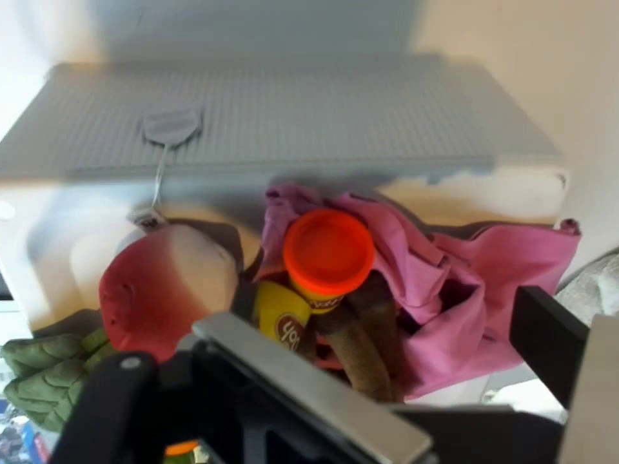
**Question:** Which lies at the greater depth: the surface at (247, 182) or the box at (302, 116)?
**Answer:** box at (302, 116)

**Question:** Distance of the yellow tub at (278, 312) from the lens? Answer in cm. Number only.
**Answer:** 26.4

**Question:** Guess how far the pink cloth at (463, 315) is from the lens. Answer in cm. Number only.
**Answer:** 29.7

